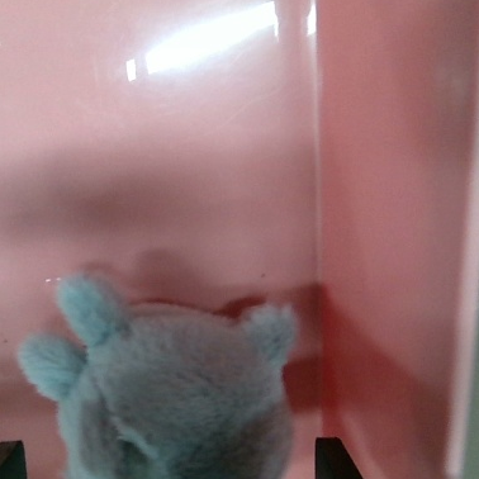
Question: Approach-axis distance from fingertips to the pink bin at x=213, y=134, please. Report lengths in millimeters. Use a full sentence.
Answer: Moving straight along its axis, the tool tip reaches the level of the pink bin at x=213, y=134 after 31 mm.

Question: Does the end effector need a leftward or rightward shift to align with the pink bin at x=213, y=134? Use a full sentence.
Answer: Horizontally, the pink bin at x=213, y=134 is offset from the gripper to the right.

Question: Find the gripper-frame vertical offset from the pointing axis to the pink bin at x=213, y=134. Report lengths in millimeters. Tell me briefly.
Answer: It's 107 mm up.

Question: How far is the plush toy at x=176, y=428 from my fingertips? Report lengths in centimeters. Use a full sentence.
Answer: Measured from the fingertips, the plush toy at x=176, y=428 is 2.0 cm away.

